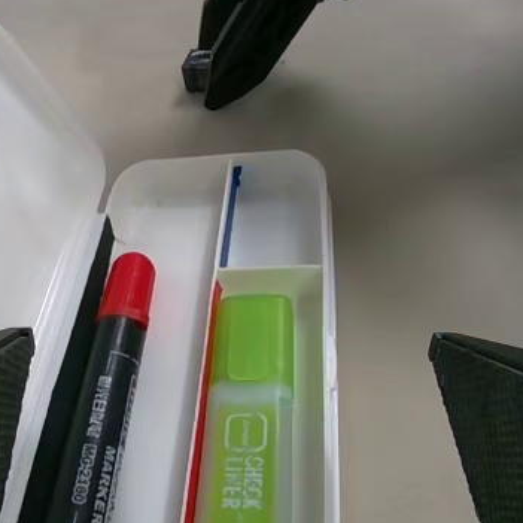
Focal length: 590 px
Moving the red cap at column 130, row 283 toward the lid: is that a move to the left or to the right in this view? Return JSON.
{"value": "right"}

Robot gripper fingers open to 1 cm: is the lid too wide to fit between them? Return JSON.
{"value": true}

